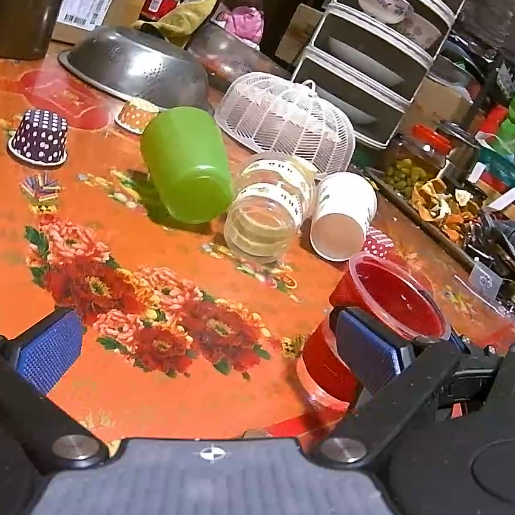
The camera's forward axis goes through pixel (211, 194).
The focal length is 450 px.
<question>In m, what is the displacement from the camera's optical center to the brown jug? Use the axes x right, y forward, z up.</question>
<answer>(-0.254, 0.491, 0.255)</answer>
